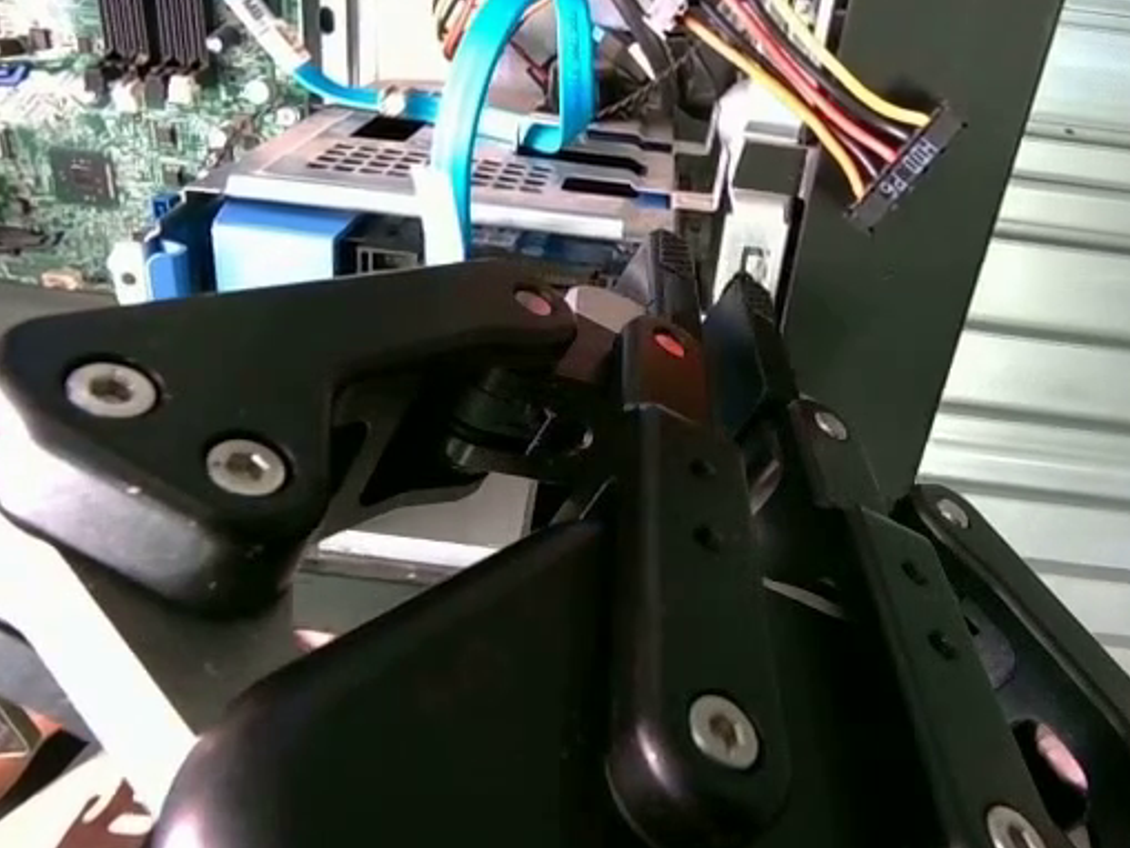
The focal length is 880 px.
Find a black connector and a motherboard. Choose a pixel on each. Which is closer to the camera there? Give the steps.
Black connector: pixel (929, 145), depth ≈ 14.0 cm
Motherboard: pixel (85, 74), depth ≈ 29.1 cm
Comparison: 14.0 < 29.1
Closer to the camera: black connector
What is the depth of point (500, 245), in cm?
19.2
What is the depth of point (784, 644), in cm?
8.7
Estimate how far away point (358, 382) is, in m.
0.09
